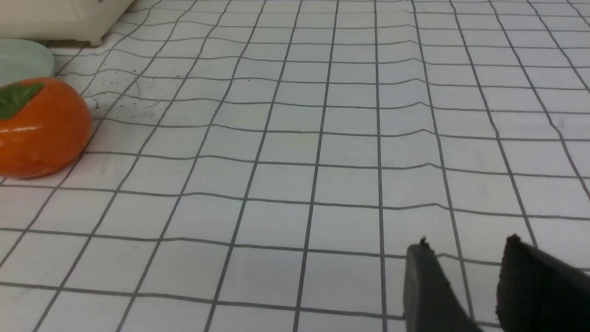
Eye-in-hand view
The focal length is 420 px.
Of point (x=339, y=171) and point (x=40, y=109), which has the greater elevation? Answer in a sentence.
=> Point (x=40, y=109) is higher.
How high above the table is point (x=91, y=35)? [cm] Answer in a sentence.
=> It's 1.9 centimetres up.
